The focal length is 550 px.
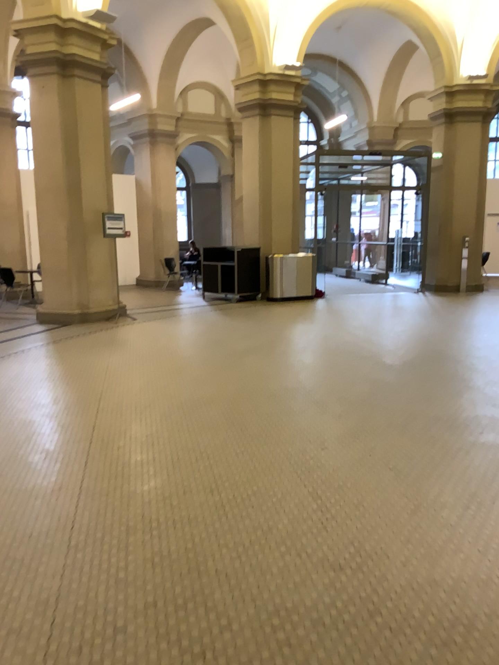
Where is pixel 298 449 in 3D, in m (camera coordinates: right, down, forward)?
(0.33, 0.82, 3.78)

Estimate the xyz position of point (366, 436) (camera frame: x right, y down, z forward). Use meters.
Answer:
(0.84, 0.77, 4.00)

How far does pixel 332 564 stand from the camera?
2.49 metres

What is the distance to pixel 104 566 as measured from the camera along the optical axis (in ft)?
8.17

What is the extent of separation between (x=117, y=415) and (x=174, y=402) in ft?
1.75

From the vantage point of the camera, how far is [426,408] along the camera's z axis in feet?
15.0

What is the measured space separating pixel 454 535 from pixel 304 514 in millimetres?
754

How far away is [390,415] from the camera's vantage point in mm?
4418

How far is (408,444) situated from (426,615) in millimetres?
1777

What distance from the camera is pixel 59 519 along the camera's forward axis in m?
2.90

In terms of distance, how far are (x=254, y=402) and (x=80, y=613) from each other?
2.75m

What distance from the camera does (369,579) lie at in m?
2.38

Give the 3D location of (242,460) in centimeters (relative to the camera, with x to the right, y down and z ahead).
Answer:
(-6, 85, 362)

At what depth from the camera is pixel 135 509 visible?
3.00m

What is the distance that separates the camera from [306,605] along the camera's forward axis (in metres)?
2.21

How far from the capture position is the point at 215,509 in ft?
9.79

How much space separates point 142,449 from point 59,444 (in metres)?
0.61
